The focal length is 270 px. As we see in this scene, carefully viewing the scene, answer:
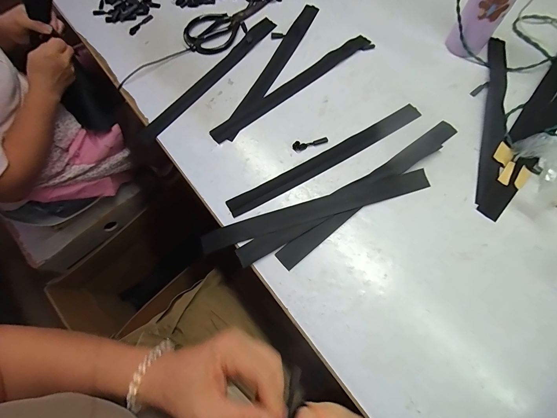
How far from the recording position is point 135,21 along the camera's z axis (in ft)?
1.870

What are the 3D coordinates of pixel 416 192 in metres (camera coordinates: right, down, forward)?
(0.209, -0.025, 0.412)

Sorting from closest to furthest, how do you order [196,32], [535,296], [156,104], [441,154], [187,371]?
[187,371], [535,296], [441,154], [156,104], [196,32]

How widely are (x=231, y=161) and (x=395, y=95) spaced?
308 millimetres

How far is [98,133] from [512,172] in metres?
0.801

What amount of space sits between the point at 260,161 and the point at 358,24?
36.2cm

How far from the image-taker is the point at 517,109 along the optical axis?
44.9 cm

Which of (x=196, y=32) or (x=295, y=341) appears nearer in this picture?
(x=295, y=341)

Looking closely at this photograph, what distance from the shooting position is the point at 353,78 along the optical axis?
49.4cm

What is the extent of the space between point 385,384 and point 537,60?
593mm

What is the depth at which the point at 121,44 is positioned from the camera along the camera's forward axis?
551mm

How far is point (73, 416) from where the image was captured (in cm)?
19.5

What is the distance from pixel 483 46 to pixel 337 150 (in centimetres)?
34.7

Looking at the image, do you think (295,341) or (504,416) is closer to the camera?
(504,416)

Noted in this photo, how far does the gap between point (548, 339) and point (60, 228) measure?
992 mm

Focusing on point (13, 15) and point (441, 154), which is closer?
point (441, 154)

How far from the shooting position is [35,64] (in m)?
0.498

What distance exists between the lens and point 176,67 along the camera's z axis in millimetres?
521

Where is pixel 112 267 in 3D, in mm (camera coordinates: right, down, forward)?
(-548, 192, 904)

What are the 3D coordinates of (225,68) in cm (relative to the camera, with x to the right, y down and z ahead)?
(-10.0, -26.7, 52.0)

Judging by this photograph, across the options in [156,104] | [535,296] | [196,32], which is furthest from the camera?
[196,32]

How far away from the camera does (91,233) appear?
0.753m

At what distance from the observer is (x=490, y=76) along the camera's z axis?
0.477m
